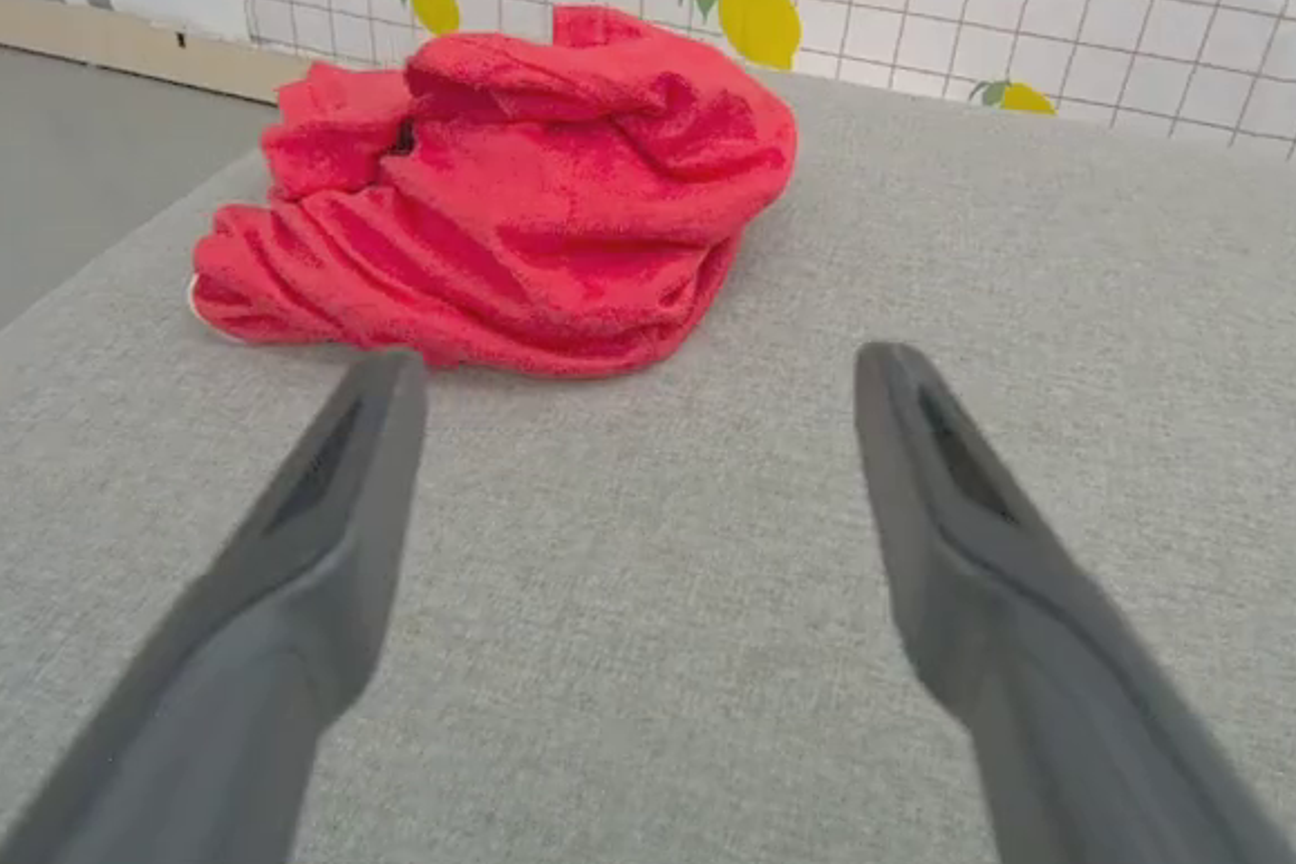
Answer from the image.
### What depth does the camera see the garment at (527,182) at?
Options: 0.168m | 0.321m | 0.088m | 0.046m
0.321m

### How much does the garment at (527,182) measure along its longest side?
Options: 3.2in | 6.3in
6.3in

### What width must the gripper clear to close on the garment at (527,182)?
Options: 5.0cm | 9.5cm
9.5cm

